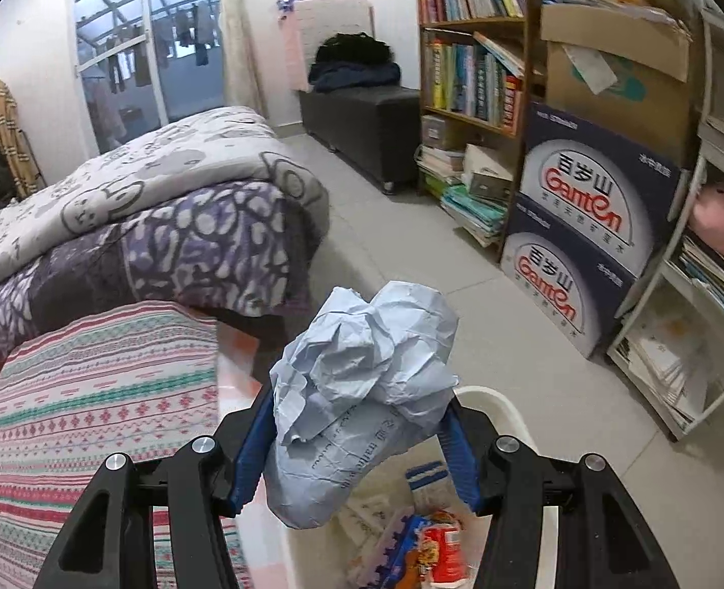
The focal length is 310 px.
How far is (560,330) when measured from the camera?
649mm

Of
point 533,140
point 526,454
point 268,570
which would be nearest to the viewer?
point 526,454

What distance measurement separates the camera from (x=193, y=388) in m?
0.289

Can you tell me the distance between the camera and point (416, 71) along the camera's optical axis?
4.261 feet

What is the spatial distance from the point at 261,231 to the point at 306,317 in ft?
1.018

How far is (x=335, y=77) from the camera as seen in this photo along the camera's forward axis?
1.355 m

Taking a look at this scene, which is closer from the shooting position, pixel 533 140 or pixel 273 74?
pixel 533 140

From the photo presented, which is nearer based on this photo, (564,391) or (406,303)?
(406,303)

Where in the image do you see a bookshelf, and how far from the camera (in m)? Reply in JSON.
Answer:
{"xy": [470, 76], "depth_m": 0.727}

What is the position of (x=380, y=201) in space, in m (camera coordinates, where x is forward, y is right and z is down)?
(1.173, 0.071, -0.359)

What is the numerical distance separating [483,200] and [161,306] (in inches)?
31.81

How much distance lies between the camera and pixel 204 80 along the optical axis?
1737 mm

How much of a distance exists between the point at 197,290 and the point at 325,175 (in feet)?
3.696

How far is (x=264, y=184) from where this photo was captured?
48.7 cm

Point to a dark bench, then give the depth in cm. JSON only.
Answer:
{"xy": [363, 111], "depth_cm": 104.8}

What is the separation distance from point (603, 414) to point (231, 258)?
75.8 cm

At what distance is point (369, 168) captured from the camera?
4.009 ft

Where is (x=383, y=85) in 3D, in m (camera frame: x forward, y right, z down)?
(1.393, 0.118, -1.101)

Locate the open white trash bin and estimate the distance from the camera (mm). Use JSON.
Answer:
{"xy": [501, 407], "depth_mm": 264}

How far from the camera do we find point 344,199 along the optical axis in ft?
3.941
